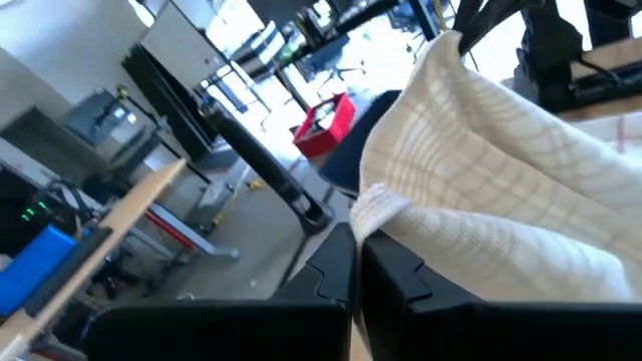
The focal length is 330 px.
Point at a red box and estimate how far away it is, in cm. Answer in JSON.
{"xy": [317, 144], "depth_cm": 306.4}
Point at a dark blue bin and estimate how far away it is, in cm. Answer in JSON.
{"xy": [45, 252], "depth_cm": 223.2}
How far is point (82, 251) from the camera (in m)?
2.146
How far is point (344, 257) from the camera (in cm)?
7.8
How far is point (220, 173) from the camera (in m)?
4.160
